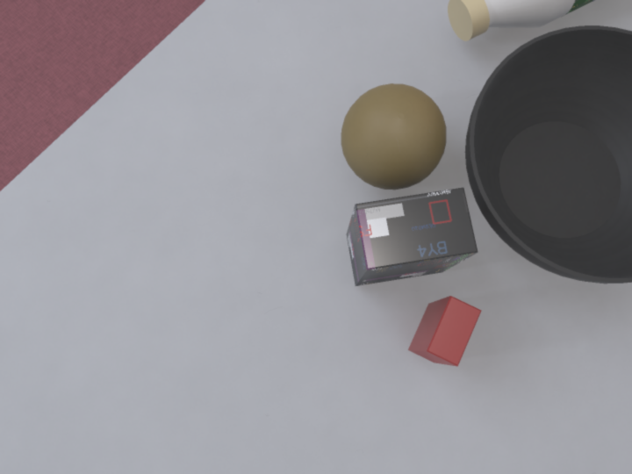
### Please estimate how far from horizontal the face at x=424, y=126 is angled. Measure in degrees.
26

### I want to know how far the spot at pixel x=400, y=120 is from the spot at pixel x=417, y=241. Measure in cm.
7.6

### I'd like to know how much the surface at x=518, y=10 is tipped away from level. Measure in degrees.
61

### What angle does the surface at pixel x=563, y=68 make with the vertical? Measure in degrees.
29

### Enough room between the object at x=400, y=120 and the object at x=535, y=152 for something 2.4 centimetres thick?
no

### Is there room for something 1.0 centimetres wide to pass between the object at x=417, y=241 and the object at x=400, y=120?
yes

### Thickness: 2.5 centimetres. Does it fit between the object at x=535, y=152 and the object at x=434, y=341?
yes

